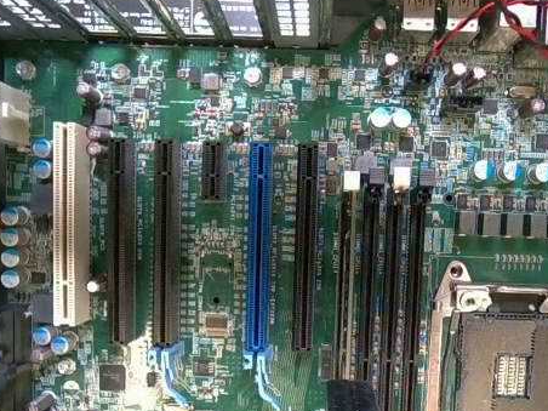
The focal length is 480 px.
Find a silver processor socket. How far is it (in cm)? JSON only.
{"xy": [512, 357], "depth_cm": 21.4}
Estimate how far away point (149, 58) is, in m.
0.21
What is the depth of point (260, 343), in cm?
20.7
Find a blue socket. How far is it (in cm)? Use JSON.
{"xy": [257, 246], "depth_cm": 20.7}
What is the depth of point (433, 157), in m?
0.21
